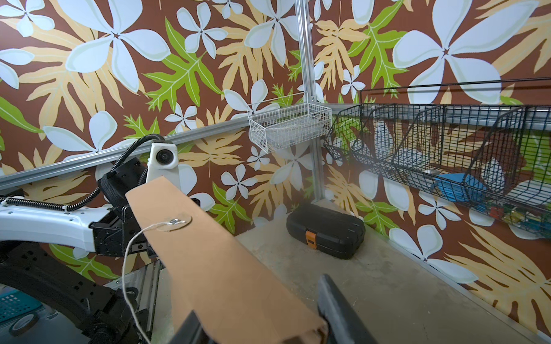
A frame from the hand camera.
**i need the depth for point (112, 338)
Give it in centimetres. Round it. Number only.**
43

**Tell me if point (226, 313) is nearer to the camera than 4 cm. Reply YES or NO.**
NO

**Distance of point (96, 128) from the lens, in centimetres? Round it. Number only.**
59

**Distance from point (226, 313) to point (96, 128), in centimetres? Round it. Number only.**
74

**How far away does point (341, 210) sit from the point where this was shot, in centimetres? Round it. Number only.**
89

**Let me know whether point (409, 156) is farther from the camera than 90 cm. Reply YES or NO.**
NO

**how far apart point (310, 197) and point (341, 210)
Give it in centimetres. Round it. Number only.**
17

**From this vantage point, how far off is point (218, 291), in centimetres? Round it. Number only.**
8

